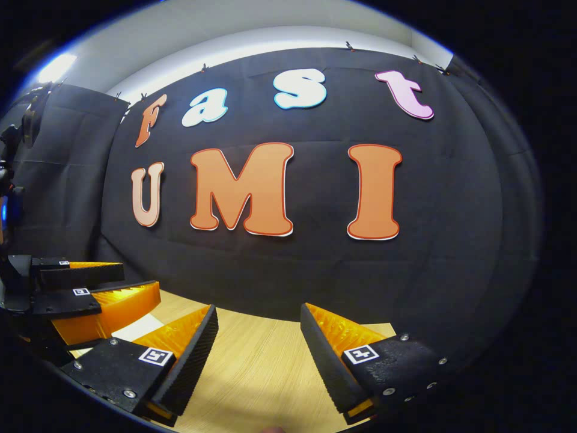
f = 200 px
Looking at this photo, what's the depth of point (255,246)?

Around 56.9cm

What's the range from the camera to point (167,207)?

Around 64.1cm

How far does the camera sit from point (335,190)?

Around 51.2cm

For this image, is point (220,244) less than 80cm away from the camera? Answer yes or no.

Yes

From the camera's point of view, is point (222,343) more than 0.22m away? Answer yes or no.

Yes

